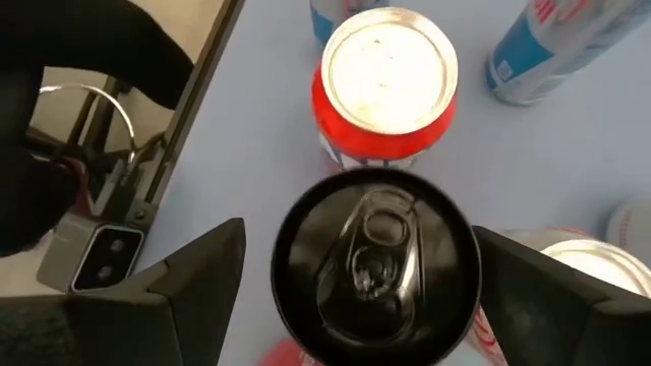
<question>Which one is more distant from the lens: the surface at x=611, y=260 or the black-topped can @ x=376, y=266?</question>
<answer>The surface at x=611, y=260.</answer>
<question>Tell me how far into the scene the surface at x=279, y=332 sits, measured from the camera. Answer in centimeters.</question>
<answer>Approximately 22.3 centimeters.</answer>
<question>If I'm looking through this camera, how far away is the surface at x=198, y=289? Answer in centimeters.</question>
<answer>Approximately 7.3 centimeters.</answer>
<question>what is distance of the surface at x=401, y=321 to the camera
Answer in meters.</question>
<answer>Approximately 0.085 meters.</answer>
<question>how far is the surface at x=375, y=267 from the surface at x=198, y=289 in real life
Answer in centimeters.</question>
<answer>Approximately 4.4 centimeters.</answer>
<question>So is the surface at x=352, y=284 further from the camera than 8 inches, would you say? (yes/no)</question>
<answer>No.</answer>
